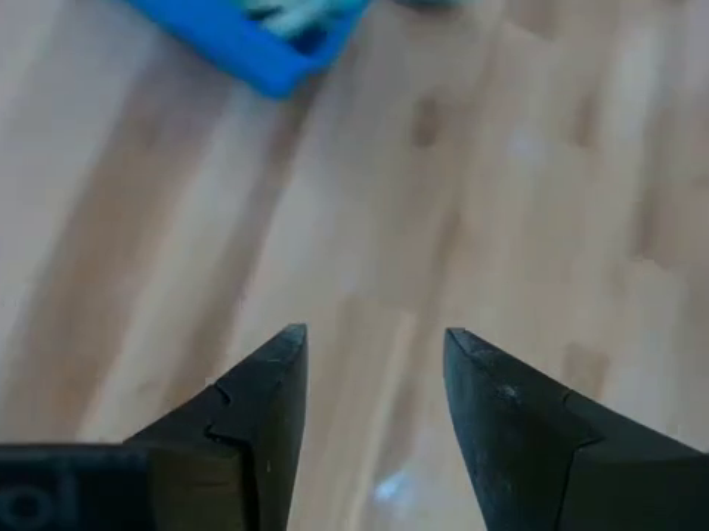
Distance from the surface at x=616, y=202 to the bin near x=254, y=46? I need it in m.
0.249
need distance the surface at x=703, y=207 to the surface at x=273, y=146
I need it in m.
0.304
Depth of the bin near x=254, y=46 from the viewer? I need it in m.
0.203
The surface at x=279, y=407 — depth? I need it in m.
0.081
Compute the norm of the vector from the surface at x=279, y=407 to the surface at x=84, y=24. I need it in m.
0.240
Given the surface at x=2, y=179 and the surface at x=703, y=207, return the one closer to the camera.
surface at x=2, y=179
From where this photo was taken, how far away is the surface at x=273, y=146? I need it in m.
0.250
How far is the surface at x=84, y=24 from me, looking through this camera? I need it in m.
0.231
